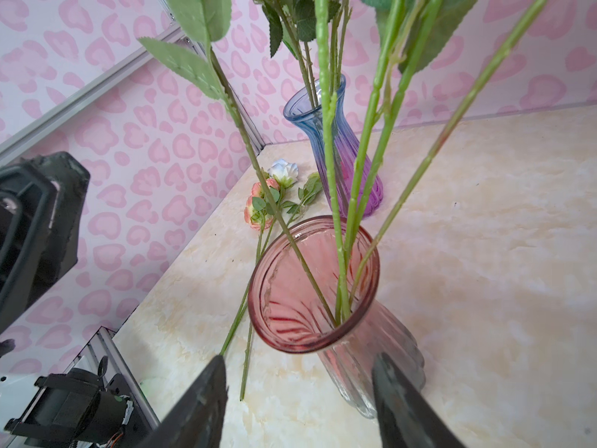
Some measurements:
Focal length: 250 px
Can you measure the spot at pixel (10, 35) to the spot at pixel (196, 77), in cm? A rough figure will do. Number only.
68
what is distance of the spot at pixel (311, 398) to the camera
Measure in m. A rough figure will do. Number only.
0.33
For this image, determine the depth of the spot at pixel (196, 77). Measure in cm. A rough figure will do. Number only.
16
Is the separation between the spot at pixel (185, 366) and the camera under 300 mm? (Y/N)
N.
